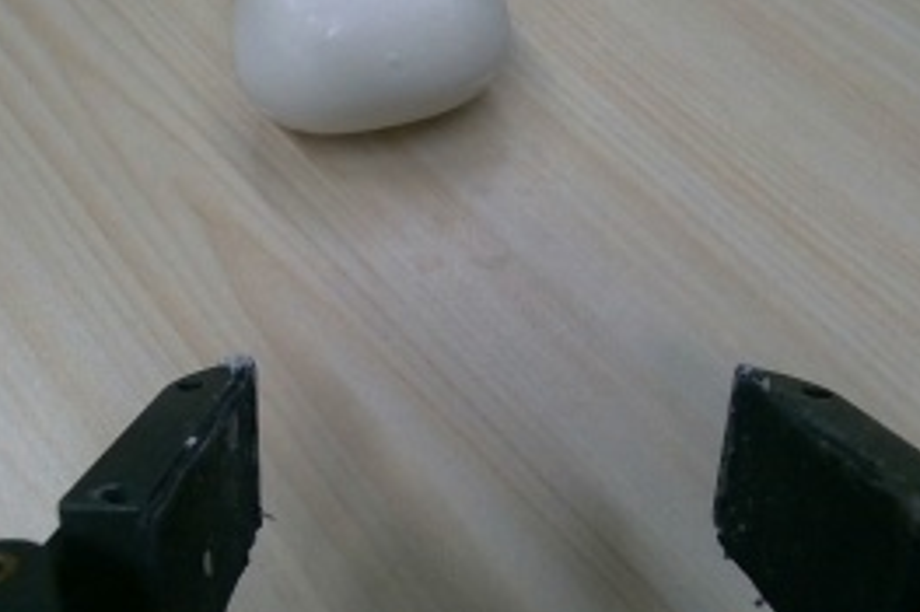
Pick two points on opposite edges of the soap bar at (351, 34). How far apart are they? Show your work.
Actual span ~ 4.8 cm
Edge pixels: (236, 34), (505, 34)
Span in the image = 505 - 236 = 269 px
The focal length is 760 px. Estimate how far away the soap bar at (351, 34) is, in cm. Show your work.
Depth = focal length * actual span / span in the image = 760 * 4.8 / 269 = 13.6 cm
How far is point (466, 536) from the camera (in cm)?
12.7
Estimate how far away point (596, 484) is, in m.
0.130
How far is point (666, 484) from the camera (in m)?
0.130
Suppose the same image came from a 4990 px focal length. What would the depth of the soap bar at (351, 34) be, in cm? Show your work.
Depth = focal length * actual span / span in the image = 4990 * 4.8 / 269 = 89.0 cm
